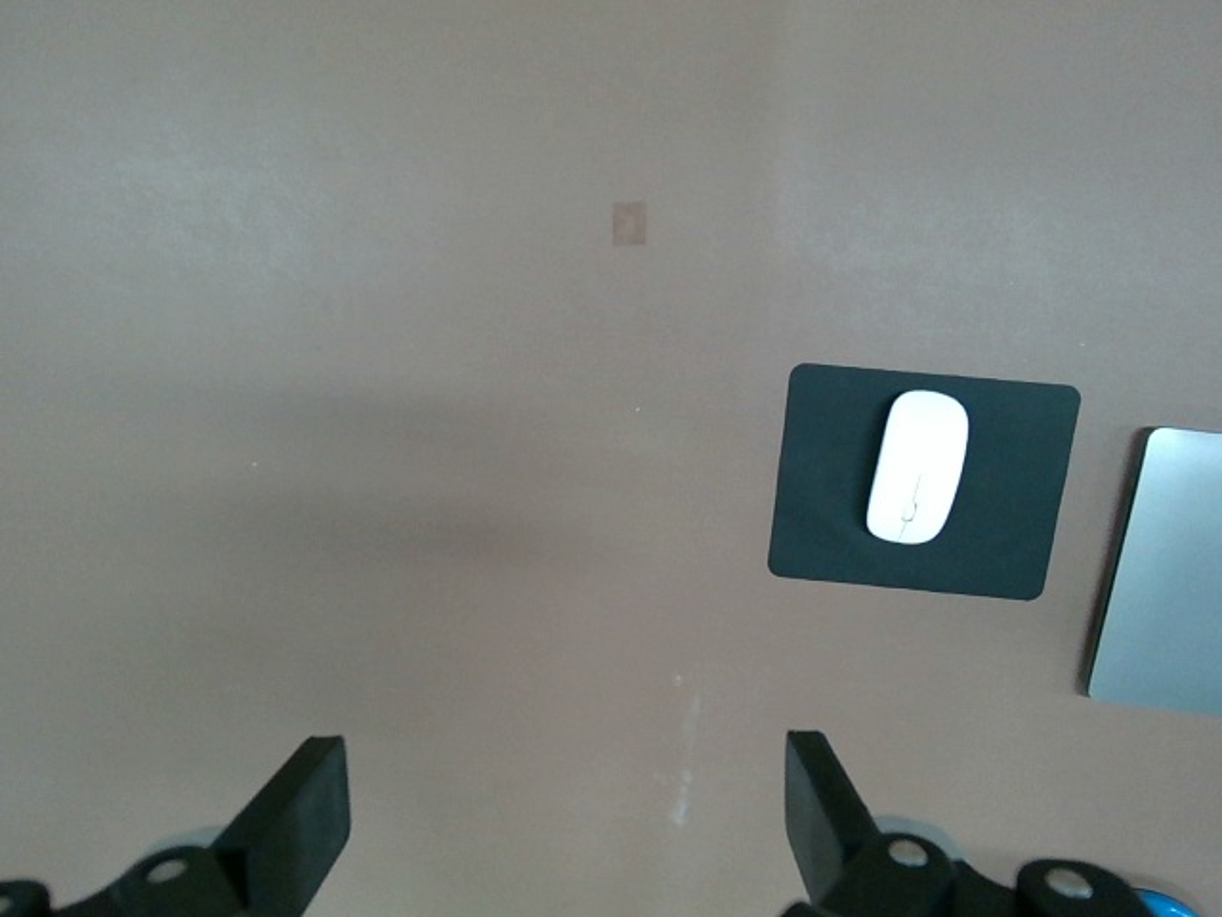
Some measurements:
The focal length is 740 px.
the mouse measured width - 5.9 cm
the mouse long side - 11.3 cm
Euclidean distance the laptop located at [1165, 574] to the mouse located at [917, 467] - 20.3 cm
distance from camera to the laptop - 53.9 cm
